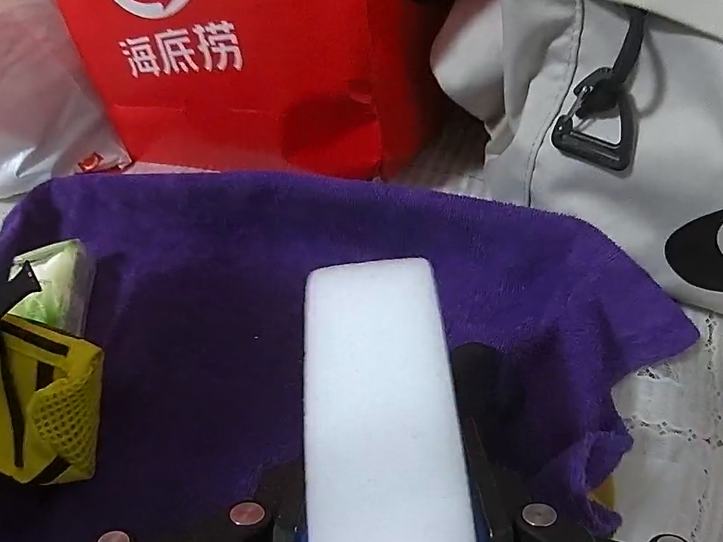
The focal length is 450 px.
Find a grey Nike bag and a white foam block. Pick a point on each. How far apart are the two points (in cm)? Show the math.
Grey Nike bag: pixel (666, 82), depth ≈ 12.2 cm
White foam block: pixel (389, 501), depth ≈ 7.7 cm
Gap in the image plane ≈ 15.4 cm
Depth gap = 12.2 - 7.7 = 4.5 cm
Straight-line distance = √(gap in the image plane² + depth gap²) = √(15.4² + 4.5²) = 16.0 cm
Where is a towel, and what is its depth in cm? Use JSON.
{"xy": [203, 263], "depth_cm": 21.2}
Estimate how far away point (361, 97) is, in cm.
18.6
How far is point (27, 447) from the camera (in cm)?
13.4
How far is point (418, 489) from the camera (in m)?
0.079
